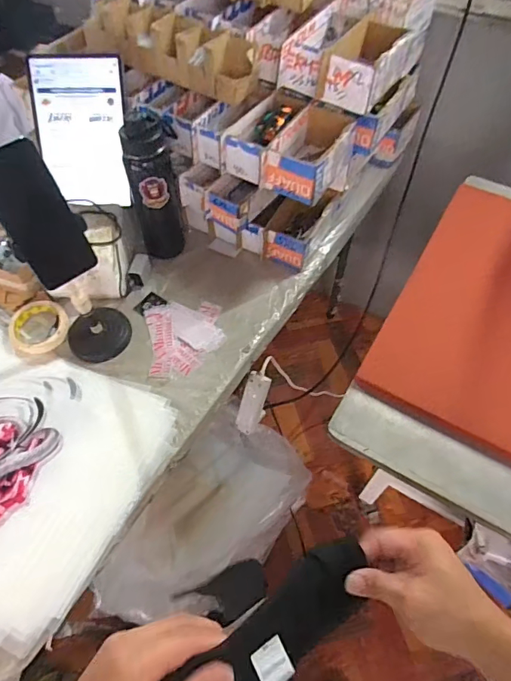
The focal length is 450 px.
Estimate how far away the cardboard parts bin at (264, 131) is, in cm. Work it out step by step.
Edges: (283, 90), (231, 175)
Actual size ≈ 17.2 cm
Size in pixels = √((283 − 231)² + (175 − 90)²) = 100 px
Depth = focal length × actual size ÷ size in pixels = 450 × 17.2 ÷ 100 = 77.4 cm
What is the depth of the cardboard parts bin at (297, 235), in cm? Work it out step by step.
Edges: (330, 190), (284, 265)
Actual size ≈ 17.4 cm
Size in pixels = √((330 − 284)² + (265 − 190)²) = 88 px
Depth = focal length × actual size ÷ size in pixels = 450 × 17.4 ÷ 88 = 89.0 cm
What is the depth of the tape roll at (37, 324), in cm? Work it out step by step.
Edges: (8, 325), (70, 325)
Actual size ≈ 10.9 cm
Size in pixels = 70 − 8 = 62 px
Depth = focal length × actual size ÷ size in pixels = 450 × 10.9 ÷ 62 = 79.1 cm
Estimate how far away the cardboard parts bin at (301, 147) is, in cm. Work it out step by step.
Edges: (339, 111), (278, 194)
Actual size ≈ 17.4 cm
Size in pixels = √((339 − 278)² + (194 − 111)²) = 103 px
Depth = focal length × actual size ÷ size in pixels = 450 × 17.4 ÷ 103 = 76.0 cm
